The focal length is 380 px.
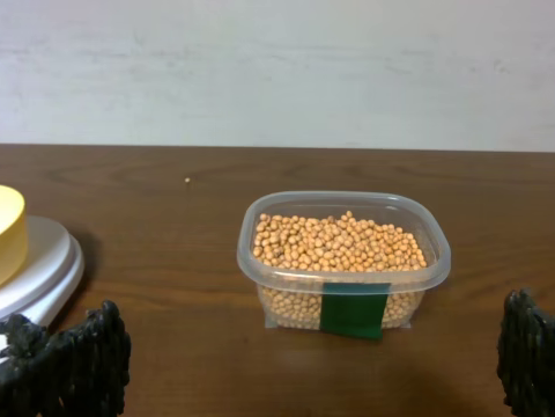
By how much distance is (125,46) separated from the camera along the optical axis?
549 millimetres

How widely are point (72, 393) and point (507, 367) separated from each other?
96 mm

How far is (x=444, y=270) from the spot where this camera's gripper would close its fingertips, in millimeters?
190

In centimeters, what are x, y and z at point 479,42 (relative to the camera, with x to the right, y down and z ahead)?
(29.4, -24.2, 52.0)

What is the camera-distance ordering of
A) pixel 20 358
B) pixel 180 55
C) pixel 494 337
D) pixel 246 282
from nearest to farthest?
pixel 20 358 < pixel 494 337 < pixel 246 282 < pixel 180 55

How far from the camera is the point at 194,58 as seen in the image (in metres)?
0.55

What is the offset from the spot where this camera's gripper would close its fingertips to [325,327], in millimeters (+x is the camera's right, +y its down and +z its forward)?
(31, 58, 195)

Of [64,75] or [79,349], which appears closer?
[79,349]

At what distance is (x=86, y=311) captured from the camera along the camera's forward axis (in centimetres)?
32.5

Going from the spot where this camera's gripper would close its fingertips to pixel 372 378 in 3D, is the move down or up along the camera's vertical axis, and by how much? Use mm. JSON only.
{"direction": "down", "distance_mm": 87}

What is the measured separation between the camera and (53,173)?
54.6 centimetres

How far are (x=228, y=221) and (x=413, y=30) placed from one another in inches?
14.78

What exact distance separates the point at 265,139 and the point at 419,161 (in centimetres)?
24.6

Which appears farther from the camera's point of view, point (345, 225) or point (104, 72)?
point (104, 72)

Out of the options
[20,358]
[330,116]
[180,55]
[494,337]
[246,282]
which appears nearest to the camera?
[20,358]

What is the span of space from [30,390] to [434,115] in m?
0.61

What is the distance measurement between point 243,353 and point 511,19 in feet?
1.85

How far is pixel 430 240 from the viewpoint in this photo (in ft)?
0.94

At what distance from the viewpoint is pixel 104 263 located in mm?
378

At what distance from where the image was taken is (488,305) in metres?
0.32

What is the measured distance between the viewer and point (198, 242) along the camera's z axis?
15.82 inches

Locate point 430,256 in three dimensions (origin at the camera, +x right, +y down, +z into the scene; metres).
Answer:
(0.117, 0.037, 0.278)

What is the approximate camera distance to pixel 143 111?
597 millimetres

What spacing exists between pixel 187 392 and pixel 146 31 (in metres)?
0.48

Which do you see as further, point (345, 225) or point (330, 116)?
point (330, 116)

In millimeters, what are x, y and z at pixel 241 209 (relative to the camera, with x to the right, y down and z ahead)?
(-43, 1, 456)

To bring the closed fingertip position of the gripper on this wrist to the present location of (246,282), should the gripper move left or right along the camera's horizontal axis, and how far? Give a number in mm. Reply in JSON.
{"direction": "left", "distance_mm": 34}
